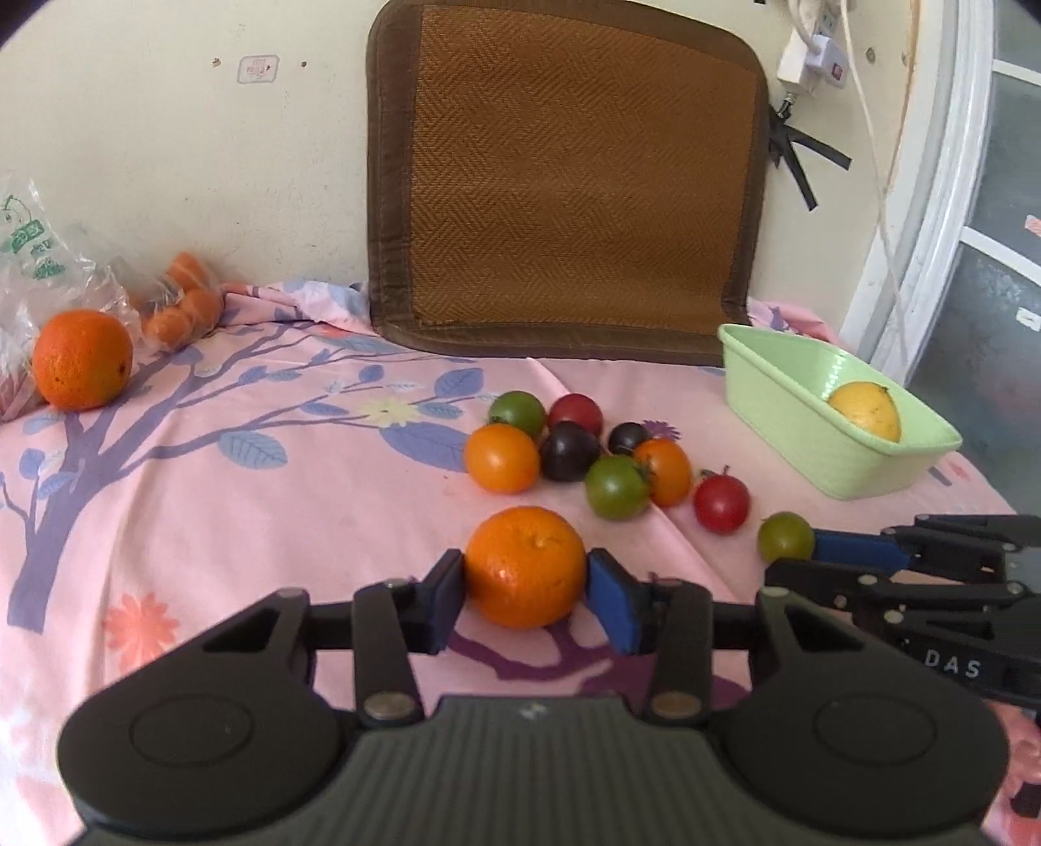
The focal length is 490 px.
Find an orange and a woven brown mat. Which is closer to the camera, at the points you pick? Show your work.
Orange: at (526, 566), depth ~ 13.9 cm
Woven brown mat: at (572, 183), depth ~ 37.4 cm
Compare the depths: 13.9 < 37.4
Answer: orange
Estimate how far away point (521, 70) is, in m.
0.303
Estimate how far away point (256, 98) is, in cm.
26.1
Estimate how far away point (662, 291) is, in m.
0.453
